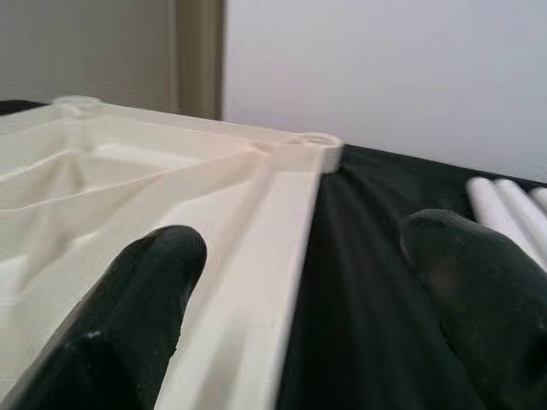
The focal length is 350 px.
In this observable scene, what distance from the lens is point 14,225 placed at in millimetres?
245

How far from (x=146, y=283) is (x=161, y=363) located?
0.057ft

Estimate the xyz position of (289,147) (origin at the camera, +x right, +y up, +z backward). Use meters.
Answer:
(0.018, 0.062, -0.407)

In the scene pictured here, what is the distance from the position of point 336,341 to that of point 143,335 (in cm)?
18.0

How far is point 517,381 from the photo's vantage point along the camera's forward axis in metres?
0.06

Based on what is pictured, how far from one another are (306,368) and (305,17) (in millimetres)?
413

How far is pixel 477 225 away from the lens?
81 millimetres

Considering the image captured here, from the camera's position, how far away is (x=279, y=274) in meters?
0.24

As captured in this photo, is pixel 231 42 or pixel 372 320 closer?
pixel 372 320

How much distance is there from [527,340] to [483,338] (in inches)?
0.40

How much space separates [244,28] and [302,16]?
0.08 m

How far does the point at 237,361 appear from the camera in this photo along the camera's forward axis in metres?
0.17

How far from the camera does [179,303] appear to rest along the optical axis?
78 mm

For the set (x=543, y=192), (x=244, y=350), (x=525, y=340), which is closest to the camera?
(x=525, y=340)

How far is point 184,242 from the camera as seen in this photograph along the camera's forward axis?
87 mm

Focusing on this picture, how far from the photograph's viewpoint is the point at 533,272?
0.213 ft

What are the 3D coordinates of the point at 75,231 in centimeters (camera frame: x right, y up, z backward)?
(-14.7, -2.3, -25.5)

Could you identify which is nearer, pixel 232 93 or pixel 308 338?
pixel 308 338

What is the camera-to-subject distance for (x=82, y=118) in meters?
0.39

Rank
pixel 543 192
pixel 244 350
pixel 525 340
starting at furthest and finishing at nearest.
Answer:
pixel 543 192 > pixel 244 350 > pixel 525 340

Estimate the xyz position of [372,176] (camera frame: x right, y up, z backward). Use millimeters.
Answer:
(124, 29, -436)

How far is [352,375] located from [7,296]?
0.661 ft

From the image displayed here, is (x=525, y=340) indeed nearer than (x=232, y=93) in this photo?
Yes
